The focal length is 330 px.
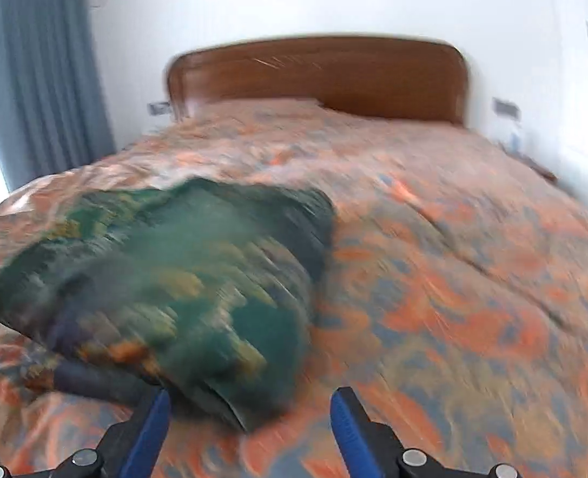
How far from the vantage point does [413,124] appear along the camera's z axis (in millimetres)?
1543

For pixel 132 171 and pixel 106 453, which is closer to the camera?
pixel 106 453

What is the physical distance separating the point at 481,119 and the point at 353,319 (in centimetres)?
199.8

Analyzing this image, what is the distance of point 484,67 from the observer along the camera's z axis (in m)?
1.582

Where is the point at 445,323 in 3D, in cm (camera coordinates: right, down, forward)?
(13.5, 6.8, 26.6)

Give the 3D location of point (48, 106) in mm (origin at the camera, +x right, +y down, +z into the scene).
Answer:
(-1513, -959, 1627)

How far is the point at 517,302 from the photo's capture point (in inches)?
11.18

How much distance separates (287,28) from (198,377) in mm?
2048

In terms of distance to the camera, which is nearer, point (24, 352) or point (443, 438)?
point (443, 438)

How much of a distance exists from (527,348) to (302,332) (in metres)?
0.201

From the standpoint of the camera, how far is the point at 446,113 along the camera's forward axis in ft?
5.487

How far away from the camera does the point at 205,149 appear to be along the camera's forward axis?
3.602 ft

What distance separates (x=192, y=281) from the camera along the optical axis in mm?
226

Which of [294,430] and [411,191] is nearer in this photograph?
[294,430]

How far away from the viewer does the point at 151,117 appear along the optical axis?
6.981 feet

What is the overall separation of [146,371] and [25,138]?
2.120 metres

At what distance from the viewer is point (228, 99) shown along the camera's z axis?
1838mm

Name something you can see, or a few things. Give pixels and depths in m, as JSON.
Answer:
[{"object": "garment", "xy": [174, 286], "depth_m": 0.220}, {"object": "blue curtain", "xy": [39, 80], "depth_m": 1.501}, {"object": "brown wooden headboard", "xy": [320, 74], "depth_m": 1.716}]
